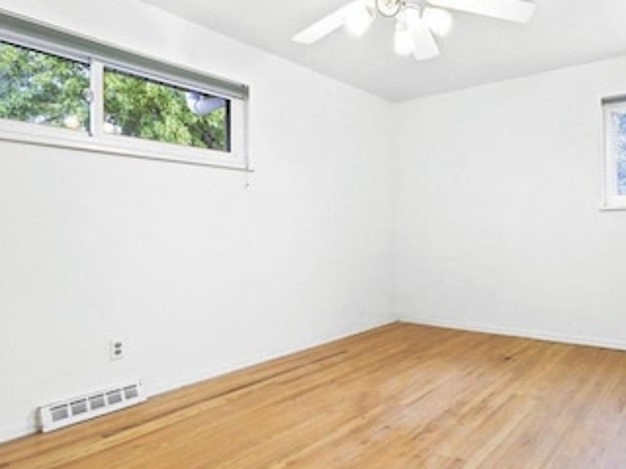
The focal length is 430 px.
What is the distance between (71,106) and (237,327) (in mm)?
1697

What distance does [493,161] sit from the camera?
381 cm

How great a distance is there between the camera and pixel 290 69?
3746mm

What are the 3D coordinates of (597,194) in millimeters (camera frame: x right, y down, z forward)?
(2374, -336, 3069)

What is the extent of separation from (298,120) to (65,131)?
63.9 inches

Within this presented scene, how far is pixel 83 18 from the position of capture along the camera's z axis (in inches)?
111

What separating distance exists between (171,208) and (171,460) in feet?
5.10

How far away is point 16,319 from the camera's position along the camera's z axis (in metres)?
2.65

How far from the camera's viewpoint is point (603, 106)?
3.06 m

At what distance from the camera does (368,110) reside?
4.42m

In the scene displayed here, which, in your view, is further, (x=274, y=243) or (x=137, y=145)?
(x=274, y=243)

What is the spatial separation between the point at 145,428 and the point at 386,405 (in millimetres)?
1245

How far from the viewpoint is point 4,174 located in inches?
103

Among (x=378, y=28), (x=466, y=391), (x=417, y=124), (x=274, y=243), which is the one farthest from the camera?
(x=417, y=124)

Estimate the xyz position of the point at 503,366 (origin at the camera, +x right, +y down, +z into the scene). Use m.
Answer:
(1.41, 0.98, 2.89)

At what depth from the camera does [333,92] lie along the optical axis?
4080 millimetres

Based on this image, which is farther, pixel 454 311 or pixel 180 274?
pixel 454 311

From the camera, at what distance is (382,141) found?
15.0ft

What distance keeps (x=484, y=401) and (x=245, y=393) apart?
4.84 feet

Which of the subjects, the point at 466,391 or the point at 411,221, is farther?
the point at 411,221

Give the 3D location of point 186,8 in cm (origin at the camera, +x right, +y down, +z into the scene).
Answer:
(-71, -142, 302)

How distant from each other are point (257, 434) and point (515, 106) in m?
3.33

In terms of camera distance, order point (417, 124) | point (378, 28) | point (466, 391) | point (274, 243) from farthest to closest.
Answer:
point (417, 124), point (274, 243), point (378, 28), point (466, 391)
